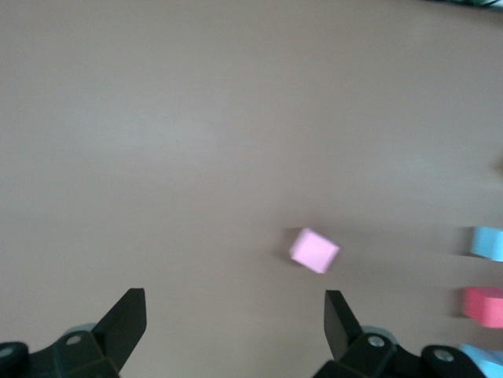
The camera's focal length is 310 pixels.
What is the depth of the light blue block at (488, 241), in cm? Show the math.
Physical size ≈ 6.0 cm
Opposite edges: (486, 257), (491, 228)
Apparent size = sqrt((491 - 486)^2 + (257 - 228)^2) = 29 px
Depth = focal length * physical size / apparent size = 310 * 6.0 / 29 = 64.1 cm
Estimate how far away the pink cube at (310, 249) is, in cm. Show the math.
Physical size ≈ 7.8 cm
Opposite edges: (296, 241), (331, 262)
Apparent size = sqrt((331 - 296)^2 + (262 - 241)^2) = 41 px
Depth = focal length * physical size / apparent size = 310 * 7.8 / 41 = 59.0 cm
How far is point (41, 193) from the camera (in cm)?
63.7
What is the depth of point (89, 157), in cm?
63.3
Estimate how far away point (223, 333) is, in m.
0.66
